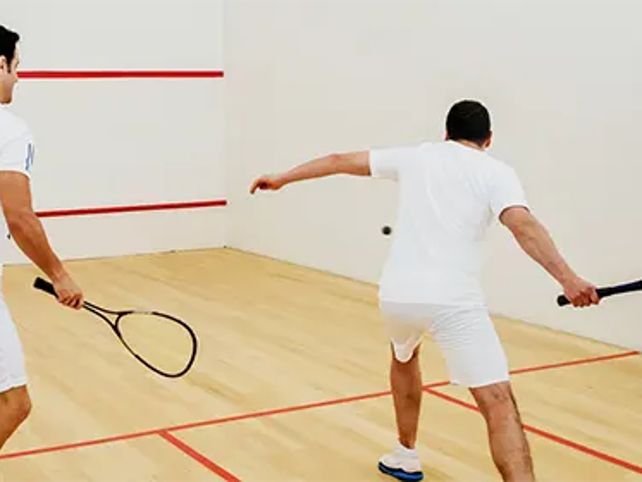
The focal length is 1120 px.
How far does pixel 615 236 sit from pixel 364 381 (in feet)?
3.75

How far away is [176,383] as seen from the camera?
3.51 m

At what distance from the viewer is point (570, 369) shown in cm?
381

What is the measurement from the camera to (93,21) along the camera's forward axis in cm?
613

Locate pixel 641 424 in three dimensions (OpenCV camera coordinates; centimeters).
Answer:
(87, 50, 319)

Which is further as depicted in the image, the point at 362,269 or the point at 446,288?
the point at 362,269

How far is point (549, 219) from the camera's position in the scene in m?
4.39

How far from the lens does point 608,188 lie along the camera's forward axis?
4145 mm

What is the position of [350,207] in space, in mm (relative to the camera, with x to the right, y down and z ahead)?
(140, -164, 5541)

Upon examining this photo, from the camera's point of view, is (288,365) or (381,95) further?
(381,95)

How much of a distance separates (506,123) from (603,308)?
85cm

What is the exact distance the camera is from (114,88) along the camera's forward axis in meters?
6.27

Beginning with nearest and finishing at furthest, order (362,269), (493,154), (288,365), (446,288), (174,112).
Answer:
(446,288), (288,365), (493,154), (362,269), (174,112)

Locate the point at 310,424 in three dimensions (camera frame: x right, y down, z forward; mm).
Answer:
(-30, 504, 3105)

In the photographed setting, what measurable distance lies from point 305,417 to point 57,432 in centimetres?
69

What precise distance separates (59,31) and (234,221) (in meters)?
1.52

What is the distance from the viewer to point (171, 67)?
6.45 m

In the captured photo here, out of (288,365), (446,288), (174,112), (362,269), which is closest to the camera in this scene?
(446,288)

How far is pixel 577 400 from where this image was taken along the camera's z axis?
3424 mm

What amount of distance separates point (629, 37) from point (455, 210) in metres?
2.03

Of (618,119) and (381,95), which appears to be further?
(381,95)

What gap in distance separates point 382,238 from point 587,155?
1.30 m

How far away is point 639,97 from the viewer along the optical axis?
4.00 m
